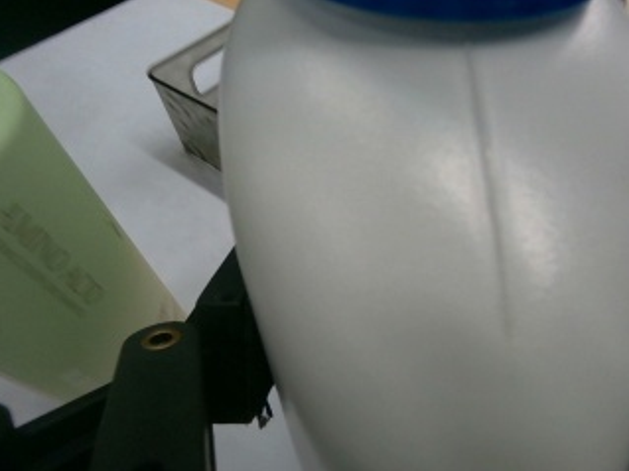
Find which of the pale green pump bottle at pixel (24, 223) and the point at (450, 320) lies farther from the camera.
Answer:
The more distant is the pale green pump bottle at pixel (24, 223).
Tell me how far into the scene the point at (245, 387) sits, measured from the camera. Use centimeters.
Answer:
The point at (245, 387) sits about 7.9 cm away.
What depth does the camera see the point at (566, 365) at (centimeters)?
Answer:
I'd estimate 5.7 cm.
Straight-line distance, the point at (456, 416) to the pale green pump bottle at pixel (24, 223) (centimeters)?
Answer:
roughly 14.0 cm
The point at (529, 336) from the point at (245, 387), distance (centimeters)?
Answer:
They're about 4.9 cm apart.
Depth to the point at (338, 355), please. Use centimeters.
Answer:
About 6.4 cm.
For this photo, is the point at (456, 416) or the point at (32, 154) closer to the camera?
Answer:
That would be the point at (456, 416).
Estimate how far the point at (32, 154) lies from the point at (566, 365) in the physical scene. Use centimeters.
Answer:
Just about 15.3 cm.
